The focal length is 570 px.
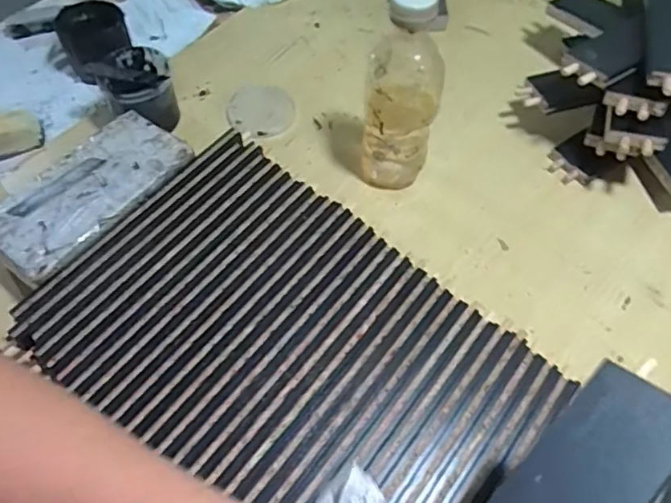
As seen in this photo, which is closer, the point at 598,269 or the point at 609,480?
the point at 609,480

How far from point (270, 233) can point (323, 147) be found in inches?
7.19

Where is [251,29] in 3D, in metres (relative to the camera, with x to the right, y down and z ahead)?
(-0.117, -0.310, 0.796)

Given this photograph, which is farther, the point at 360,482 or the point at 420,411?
the point at 420,411

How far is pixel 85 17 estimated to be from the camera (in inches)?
28.40

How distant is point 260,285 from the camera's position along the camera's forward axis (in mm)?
507

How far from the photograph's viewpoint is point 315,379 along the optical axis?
1.500 feet

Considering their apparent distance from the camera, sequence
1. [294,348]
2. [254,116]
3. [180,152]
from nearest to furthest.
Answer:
[294,348]
[180,152]
[254,116]

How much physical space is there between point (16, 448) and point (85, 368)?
0.569 feet

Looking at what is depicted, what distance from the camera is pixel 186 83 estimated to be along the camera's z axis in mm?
714

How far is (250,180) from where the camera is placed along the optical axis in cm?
57.3

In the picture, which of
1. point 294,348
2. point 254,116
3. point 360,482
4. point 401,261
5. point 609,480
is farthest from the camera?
point 254,116

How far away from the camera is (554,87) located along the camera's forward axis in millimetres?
654

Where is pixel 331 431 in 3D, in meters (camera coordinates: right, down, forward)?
(-0.004, 0.139, 0.434)

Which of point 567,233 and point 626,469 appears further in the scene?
point 567,233

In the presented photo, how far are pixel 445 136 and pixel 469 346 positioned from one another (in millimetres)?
288

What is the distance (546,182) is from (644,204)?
105 millimetres

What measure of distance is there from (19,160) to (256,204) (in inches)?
12.50

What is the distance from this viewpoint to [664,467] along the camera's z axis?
0.273 meters

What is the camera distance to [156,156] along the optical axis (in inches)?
22.52

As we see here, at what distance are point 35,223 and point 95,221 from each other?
0.186 feet

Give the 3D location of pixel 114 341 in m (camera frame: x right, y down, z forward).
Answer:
(-0.187, 0.076, 0.471)

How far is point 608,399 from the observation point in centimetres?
29.9
